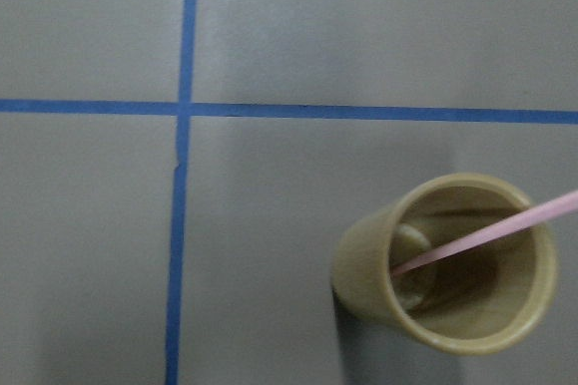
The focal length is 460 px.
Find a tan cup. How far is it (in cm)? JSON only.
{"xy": [472, 302], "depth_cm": 26.0}
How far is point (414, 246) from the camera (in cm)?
32.0
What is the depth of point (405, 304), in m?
0.317
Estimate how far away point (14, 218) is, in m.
0.334
